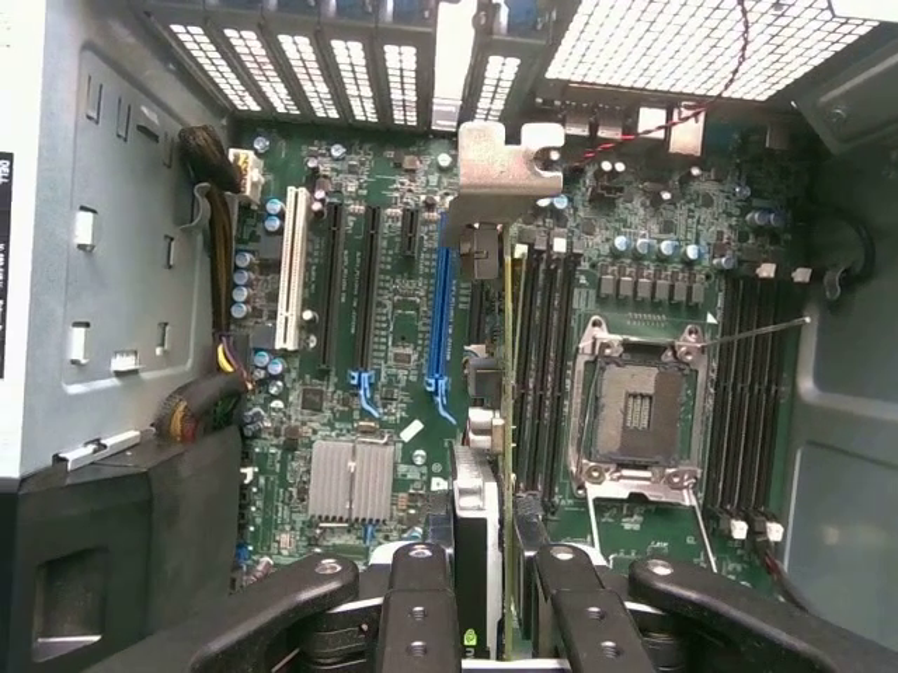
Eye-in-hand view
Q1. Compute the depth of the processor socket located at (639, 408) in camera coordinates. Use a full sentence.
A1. From where the picture was taken, the processor socket located at (639, 408) is about 312 mm away.

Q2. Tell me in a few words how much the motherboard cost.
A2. Can't tell from the photo.

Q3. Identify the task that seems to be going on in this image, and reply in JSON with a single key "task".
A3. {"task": "inserting or removing an expansion card in a desktop computer"}

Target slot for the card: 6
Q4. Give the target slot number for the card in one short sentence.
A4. The target slot for the card is 6.

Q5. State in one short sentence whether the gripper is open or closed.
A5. The gripper is closed around a card.

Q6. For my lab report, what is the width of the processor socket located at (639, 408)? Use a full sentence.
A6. Measured across, the processor socket located at (639, 408) comes to 75 mm.

